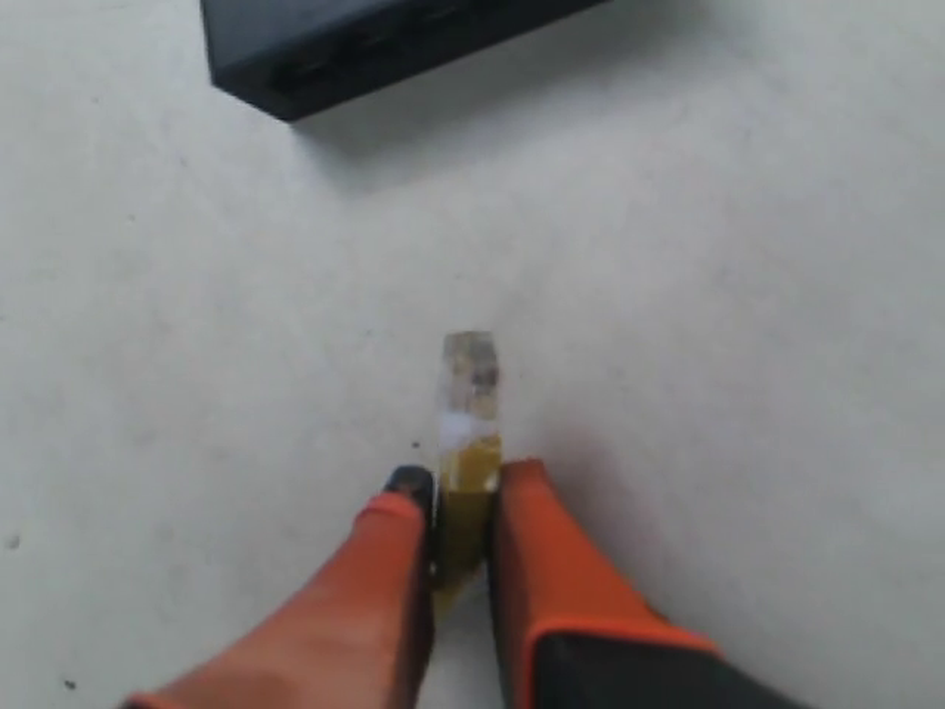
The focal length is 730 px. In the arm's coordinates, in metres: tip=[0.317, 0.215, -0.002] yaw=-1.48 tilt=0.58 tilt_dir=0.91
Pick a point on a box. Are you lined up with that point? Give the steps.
Box: pixel (356, 45)
Going straight down, the gripper lands at: (467, 518)
Offset right in the image ≈ -0.025 m
Offset up in the image ≈ 0.084 m
Image right, in the arm's axes = (cos(yaw), sin(yaw)) = (cos(-1.48), sin(-1.48)) = (0.091, -0.996)
Image up, in the arm's axes = (-sin(yaw), cos(yaw)) = (0.996, 0.091)
Move = offset right × image right + offset up × image up = -0.025 × (0.091, -0.996) + 0.084 × (0.996, 0.091) = (0.081, 0.033) m
Goal = tip + move = (0.317, 0.215) + (0.081, 0.033) = (0.398, 0.248) m
Distance to move = √(0.081² + 0.033²) = 0.087 m
Lined up (within 0.02 m)? 0.087 ≥ 0.02, so no
